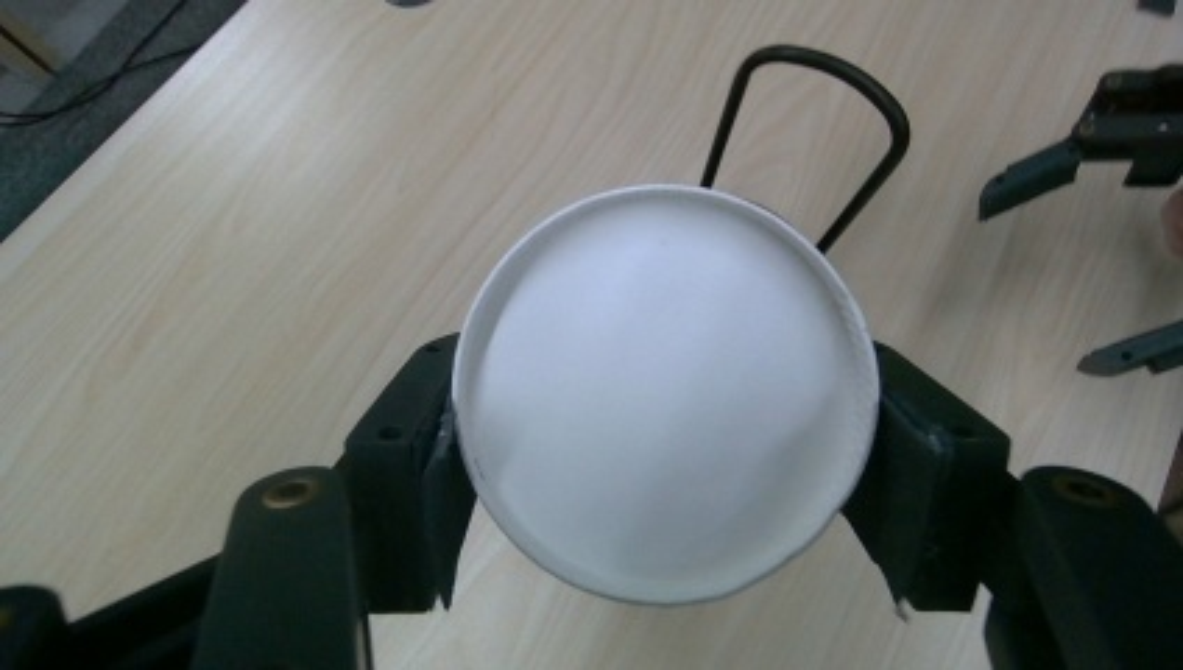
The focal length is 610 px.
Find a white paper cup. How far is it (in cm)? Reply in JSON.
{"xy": [668, 375], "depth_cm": 8.3}
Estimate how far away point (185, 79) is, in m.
0.381
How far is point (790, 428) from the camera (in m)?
0.081
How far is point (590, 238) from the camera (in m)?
0.085
